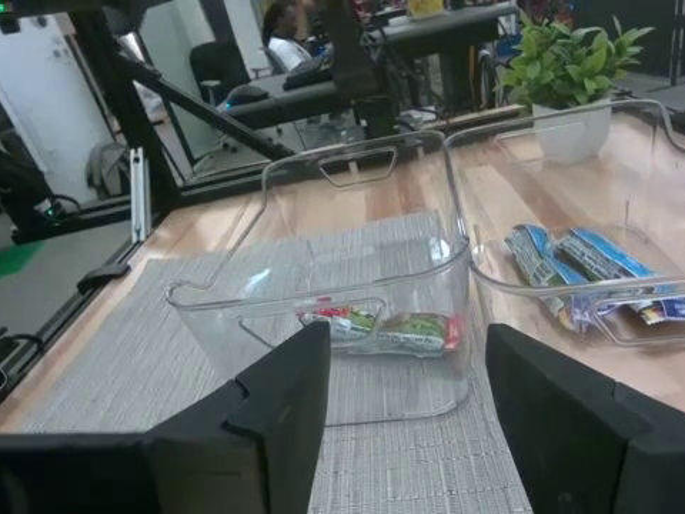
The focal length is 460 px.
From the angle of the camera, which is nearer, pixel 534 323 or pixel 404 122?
pixel 534 323

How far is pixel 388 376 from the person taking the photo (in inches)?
12.66

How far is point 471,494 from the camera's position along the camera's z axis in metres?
0.237

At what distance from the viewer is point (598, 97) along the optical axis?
1.688 feet

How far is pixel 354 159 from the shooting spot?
0.728 metres

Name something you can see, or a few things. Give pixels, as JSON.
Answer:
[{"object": "red multicolour bar", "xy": [383, 331]}]

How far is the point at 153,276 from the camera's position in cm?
56.4

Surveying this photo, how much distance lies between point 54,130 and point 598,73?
403.5cm

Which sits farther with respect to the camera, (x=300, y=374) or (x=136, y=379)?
(x=136, y=379)

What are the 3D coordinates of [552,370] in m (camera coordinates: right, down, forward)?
(0.036, 0.019, 0.077)

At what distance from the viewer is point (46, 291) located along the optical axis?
0.609 m

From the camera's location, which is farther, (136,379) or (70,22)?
(70,22)

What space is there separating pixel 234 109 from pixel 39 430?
0.956 meters

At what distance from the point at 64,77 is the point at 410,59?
3.368 metres

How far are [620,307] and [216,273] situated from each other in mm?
396

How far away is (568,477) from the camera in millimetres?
69

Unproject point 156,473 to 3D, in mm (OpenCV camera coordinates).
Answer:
(-15, 17, 37)

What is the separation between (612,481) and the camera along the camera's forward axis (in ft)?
0.192
